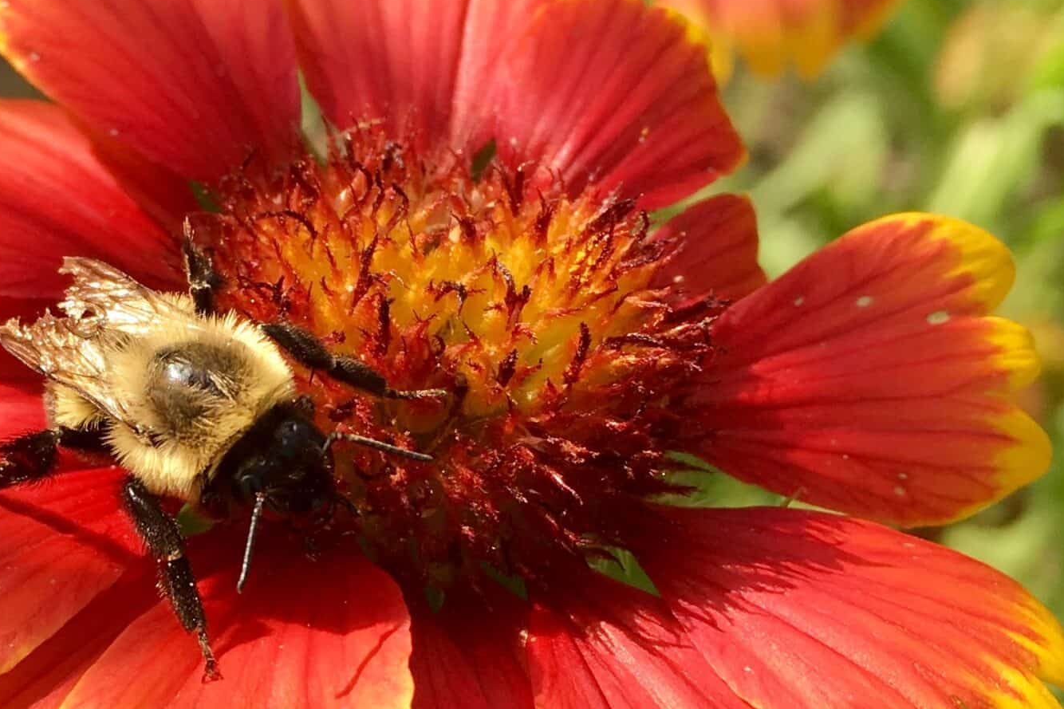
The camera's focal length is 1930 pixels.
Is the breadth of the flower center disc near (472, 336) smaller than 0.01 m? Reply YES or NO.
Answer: NO
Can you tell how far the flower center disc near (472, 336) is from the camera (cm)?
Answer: 9 cm
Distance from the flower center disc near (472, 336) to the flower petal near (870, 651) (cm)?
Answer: 2 cm
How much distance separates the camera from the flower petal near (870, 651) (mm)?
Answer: 79 mm
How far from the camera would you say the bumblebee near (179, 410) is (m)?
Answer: 0.08 m
